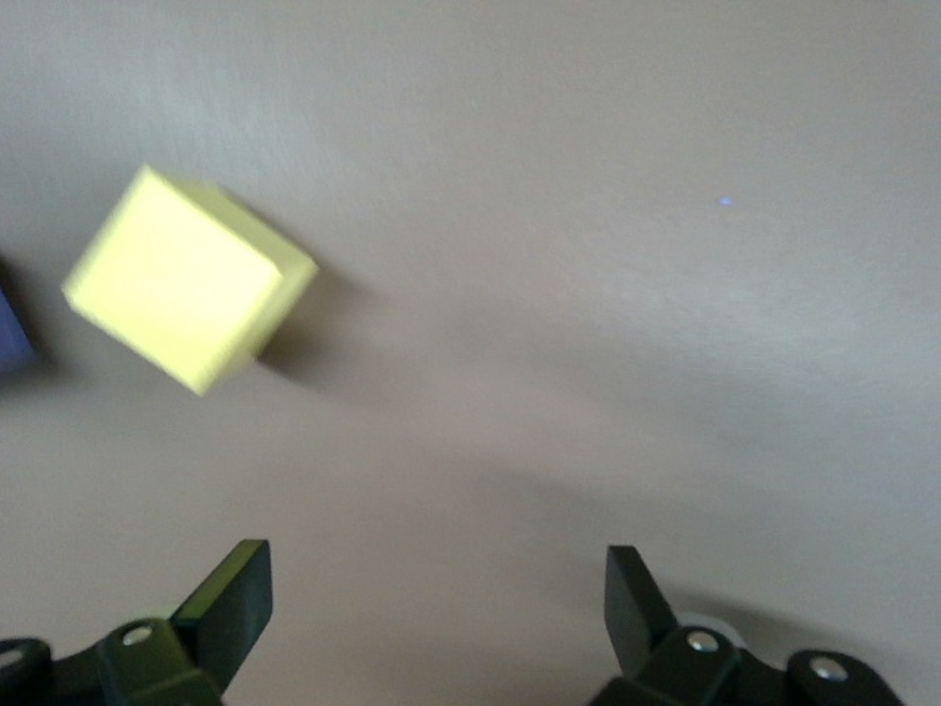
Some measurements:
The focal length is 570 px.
Query: If the blue block @ <18, 352> rolls and bumps the yellow block @ <184, 275>, does the yellow block @ <184, 275> get pushed right or left as the camera sees it?
Result: right
Query: If the yellow block @ <184, 275> were knocked directly away from the blue block @ <18, 352>, would it slide toward the left or right edge of the picture?
Result: right
